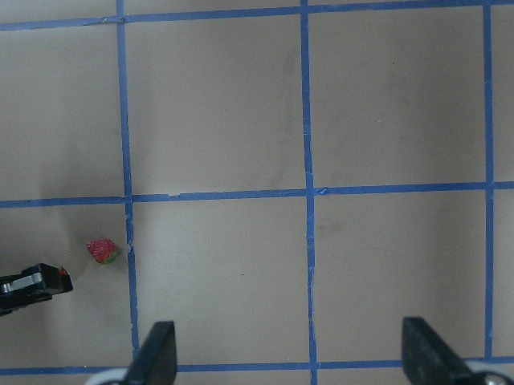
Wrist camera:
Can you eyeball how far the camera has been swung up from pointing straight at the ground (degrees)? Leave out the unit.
4
